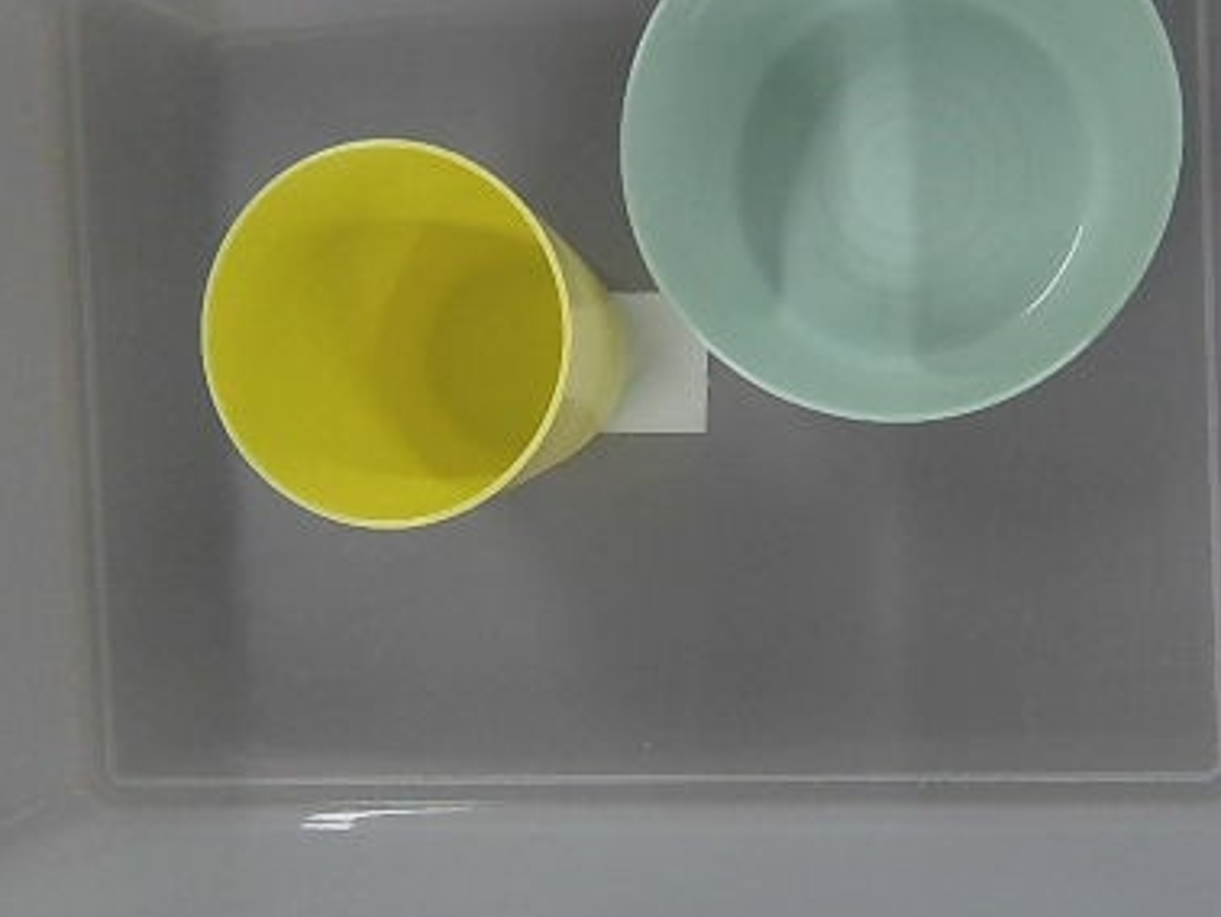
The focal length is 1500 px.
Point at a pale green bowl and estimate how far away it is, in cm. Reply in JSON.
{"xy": [902, 114], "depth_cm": 36.1}
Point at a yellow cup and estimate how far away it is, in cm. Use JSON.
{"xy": [415, 347], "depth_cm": 36.6}
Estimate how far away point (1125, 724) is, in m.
0.362
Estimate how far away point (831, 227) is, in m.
0.365
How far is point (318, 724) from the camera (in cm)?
38.9
